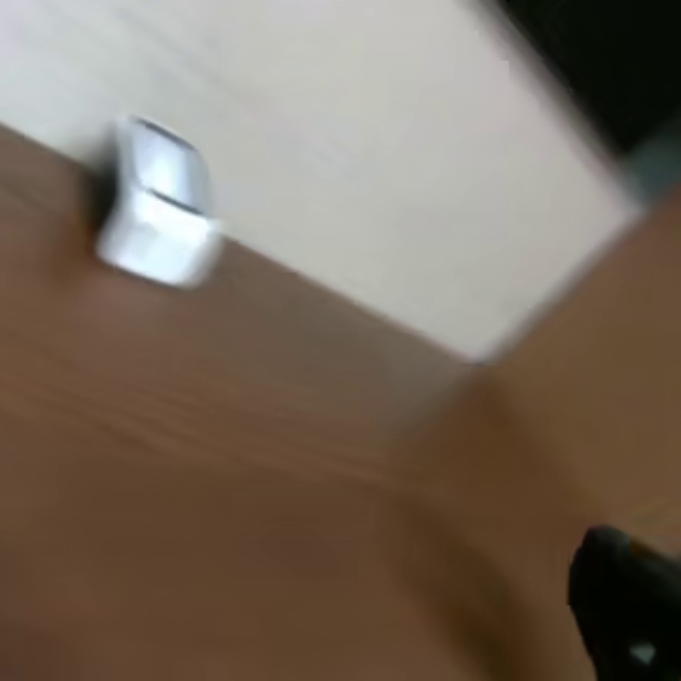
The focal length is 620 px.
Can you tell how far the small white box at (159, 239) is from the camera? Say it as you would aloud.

forty-nine centimetres

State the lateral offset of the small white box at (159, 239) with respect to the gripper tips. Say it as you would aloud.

left by nine centimetres

